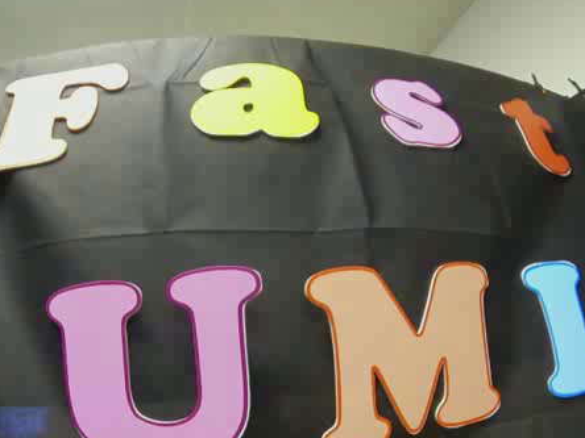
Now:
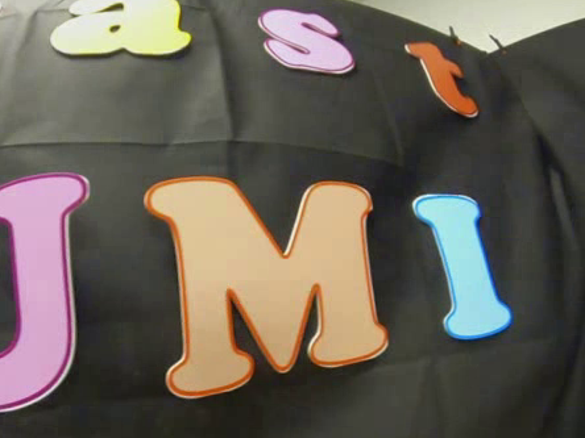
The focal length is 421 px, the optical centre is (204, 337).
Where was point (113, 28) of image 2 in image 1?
[247, 107]
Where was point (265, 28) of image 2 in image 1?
[379, 101]
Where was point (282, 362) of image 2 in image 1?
[414, 425]
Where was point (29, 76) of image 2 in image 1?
[180, 158]
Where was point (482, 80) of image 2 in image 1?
[570, 133]
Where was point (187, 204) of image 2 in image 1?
[339, 293]
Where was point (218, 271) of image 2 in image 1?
[365, 351]
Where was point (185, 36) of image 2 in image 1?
[313, 116]
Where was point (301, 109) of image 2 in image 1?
[422, 189]
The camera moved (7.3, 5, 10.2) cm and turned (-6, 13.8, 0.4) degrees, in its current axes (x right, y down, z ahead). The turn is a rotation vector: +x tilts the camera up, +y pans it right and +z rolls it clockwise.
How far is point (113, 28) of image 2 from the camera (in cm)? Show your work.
In image 1: (247, 107)
Lens distortion: too large to triangulate
Depth by eye: about 55.2 cm
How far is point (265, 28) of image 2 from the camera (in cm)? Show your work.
In image 1: (379, 101)
Lens distortion: too large to triangulate
Depth by eye: about 60.9 cm
